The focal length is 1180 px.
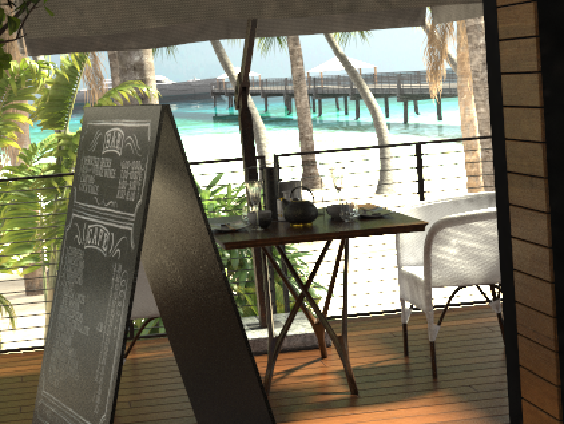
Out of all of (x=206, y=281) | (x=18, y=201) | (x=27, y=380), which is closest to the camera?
(x=206, y=281)

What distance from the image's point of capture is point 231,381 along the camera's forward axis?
4.11 meters

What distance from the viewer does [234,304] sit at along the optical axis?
382cm

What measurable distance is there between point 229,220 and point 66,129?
19.4 ft

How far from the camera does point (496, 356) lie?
5.95 meters

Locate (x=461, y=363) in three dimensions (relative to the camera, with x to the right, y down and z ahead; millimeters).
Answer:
(854, 721, 5859)

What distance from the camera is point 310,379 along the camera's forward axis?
572 cm

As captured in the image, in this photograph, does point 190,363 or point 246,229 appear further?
point 246,229

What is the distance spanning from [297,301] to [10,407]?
1438 millimetres

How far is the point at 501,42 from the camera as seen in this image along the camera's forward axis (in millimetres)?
4268

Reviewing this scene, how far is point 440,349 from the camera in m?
6.15

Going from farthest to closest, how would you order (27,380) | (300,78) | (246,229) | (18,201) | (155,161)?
(300,78) > (18,201) > (27,380) > (246,229) > (155,161)

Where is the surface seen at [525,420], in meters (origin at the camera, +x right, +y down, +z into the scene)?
(0.87, 0.75, 4.43)

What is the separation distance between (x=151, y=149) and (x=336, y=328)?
3.30m

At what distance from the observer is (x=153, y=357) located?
20.8 ft

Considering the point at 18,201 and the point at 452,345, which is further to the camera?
the point at 18,201

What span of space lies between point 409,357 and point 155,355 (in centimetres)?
136

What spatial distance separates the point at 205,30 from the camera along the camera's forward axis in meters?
6.76

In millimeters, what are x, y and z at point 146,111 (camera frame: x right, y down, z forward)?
(-434, -321, 3764)

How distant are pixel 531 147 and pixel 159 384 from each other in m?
2.43

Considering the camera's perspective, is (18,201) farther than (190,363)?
Yes

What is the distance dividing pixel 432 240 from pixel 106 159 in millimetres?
1983

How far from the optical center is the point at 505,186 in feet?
14.3
